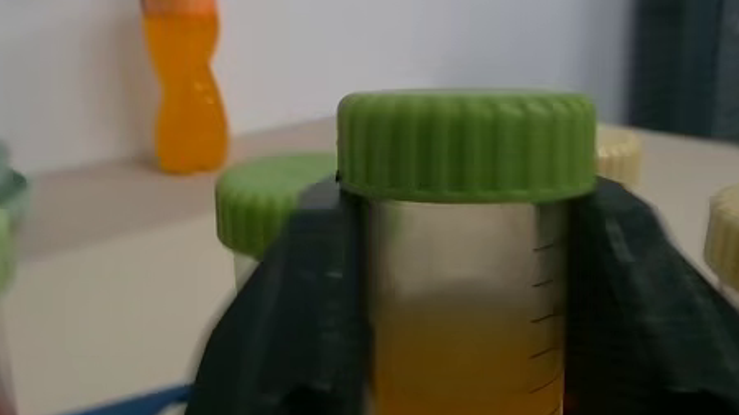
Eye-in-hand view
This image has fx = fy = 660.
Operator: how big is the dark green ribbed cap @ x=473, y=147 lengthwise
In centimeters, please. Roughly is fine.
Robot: 3cm
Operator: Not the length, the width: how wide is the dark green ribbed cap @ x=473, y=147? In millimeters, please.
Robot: 13mm
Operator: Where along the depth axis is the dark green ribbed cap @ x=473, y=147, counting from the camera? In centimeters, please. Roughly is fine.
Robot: 8cm
